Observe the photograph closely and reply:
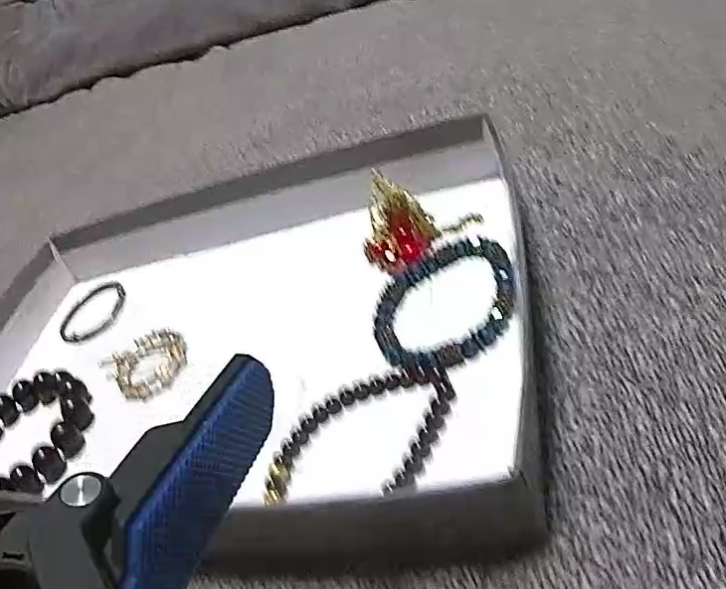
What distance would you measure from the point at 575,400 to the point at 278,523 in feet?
0.307

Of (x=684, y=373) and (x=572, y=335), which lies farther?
(x=572, y=335)

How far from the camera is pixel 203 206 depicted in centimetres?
32.7

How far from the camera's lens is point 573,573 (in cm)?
13.8

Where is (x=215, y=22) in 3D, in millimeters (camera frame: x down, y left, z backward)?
(-357, 218, -766)

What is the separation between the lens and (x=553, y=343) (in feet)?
0.647

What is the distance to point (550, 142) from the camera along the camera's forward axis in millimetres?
296

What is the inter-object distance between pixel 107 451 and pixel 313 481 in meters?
0.108

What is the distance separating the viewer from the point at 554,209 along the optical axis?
0.252 metres

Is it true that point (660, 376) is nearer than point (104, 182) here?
Yes

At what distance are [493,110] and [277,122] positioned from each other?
0.607ft

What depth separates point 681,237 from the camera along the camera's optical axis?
8.20 inches

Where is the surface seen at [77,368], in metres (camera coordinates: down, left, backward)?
(0.044, 0.155, -0.304)

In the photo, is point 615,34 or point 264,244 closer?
point 264,244

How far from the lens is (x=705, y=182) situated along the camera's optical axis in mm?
226

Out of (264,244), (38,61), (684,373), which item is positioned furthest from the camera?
(38,61)

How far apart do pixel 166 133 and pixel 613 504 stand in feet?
1.728

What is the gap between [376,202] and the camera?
0.273m

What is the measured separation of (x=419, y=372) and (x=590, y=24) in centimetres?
34.5

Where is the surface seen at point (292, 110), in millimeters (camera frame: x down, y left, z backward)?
(-144, 60, -476)

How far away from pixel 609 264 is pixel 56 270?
33.1 cm

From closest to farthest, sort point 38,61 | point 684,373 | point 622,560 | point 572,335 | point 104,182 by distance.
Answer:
1. point 622,560
2. point 684,373
3. point 572,335
4. point 104,182
5. point 38,61

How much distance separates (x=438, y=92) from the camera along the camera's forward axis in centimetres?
40.5
